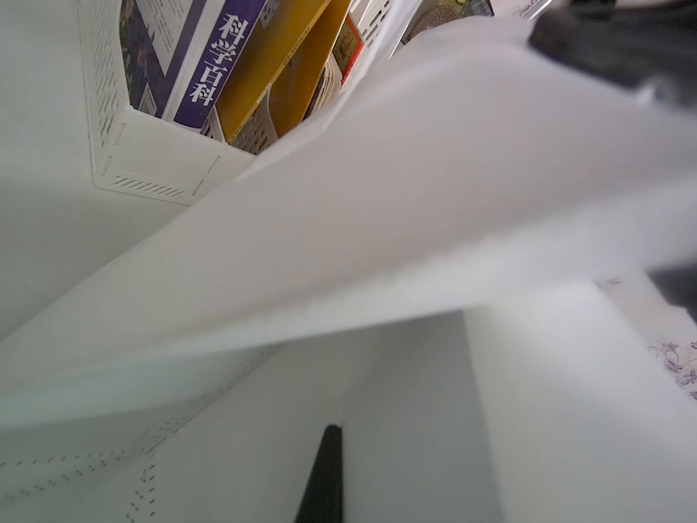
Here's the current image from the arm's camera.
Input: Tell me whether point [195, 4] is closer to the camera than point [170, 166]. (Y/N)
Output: Y
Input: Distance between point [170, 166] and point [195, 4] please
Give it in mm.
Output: 125
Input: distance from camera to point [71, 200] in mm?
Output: 260
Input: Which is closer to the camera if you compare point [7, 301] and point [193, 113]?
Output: point [7, 301]
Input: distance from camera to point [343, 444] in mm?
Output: 83
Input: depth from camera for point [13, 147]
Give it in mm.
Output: 247
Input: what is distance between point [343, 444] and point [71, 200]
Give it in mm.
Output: 307
